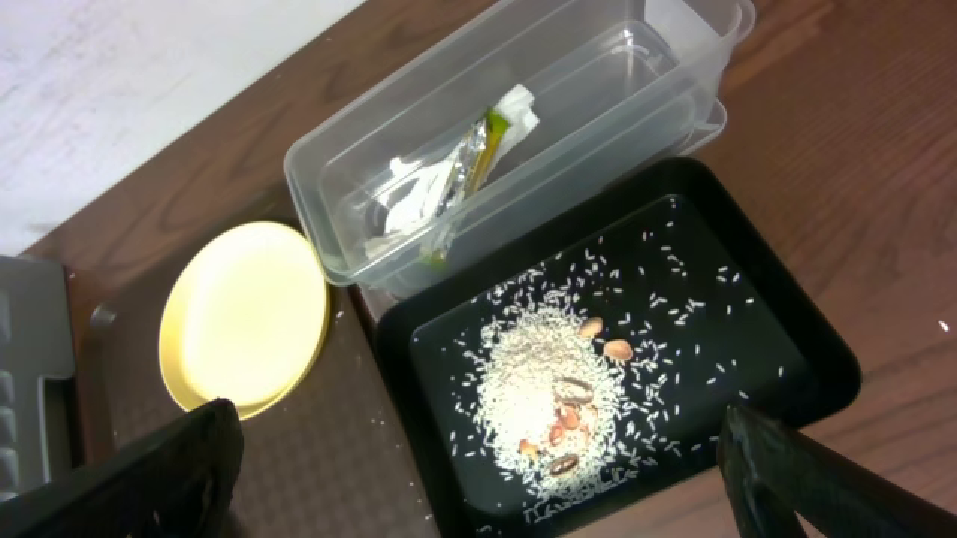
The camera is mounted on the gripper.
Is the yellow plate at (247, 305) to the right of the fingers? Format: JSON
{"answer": false}

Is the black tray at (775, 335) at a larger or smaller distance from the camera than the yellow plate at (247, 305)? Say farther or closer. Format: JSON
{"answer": "closer"}

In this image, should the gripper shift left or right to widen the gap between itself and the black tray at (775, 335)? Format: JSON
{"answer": "left"}

